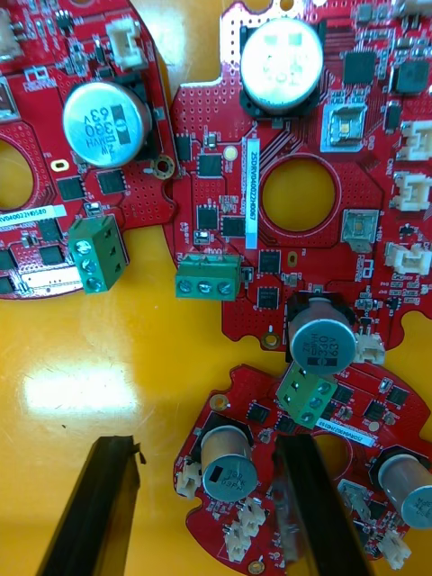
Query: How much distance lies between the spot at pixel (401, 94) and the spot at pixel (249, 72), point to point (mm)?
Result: approx 37 millimetres
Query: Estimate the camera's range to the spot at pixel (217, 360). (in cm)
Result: It's about 11.5 centimetres away.
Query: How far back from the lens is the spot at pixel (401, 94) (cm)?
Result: Its depth is about 7.9 centimetres.
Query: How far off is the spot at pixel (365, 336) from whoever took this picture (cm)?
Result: Somewhere near 9.9 centimetres.
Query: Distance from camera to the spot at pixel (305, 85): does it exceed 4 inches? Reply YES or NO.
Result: NO
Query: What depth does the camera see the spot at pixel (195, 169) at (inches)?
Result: I'd say 3.6 inches.
